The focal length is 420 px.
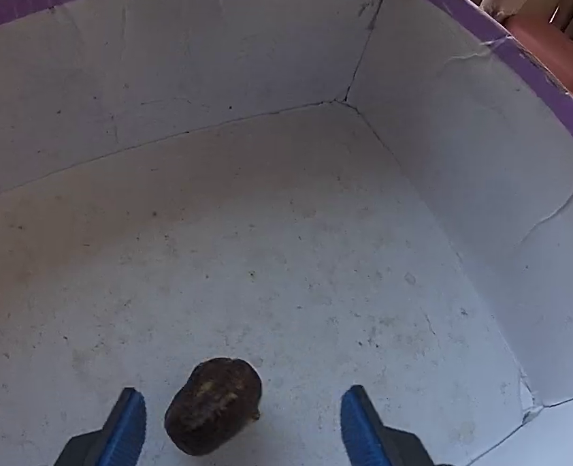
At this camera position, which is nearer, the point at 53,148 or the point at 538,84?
the point at 538,84

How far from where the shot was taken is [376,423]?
9.2 cm

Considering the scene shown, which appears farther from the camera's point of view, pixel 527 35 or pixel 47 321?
pixel 527 35

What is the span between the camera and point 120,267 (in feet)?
0.638

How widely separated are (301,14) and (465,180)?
128mm

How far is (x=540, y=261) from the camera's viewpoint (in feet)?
0.610

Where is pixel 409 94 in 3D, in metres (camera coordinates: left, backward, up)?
(-0.074, -0.236, 0.084)

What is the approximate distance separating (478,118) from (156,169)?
179 mm

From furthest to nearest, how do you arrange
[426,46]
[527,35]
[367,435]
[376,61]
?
[527,35]
[376,61]
[426,46]
[367,435]

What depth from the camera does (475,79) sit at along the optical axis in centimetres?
19.4

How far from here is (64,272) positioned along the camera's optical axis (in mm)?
188

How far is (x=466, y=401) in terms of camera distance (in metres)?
0.187

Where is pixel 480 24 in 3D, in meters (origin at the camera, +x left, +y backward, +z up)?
(-0.099, -0.178, 0.108)

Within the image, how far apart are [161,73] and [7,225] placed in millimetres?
119

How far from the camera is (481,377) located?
19.5 cm

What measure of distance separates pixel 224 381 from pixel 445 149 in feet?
0.578

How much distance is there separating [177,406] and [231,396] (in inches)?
0.77

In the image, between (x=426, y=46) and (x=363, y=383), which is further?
(x=426, y=46)

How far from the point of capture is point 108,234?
20.3 centimetres

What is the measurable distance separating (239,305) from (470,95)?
0.162 metres

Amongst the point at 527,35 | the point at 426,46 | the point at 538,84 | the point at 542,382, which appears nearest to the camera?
the point at 538,84

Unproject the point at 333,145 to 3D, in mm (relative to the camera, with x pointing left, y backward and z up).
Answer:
(-30, -261, 56)

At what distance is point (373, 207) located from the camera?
240mm
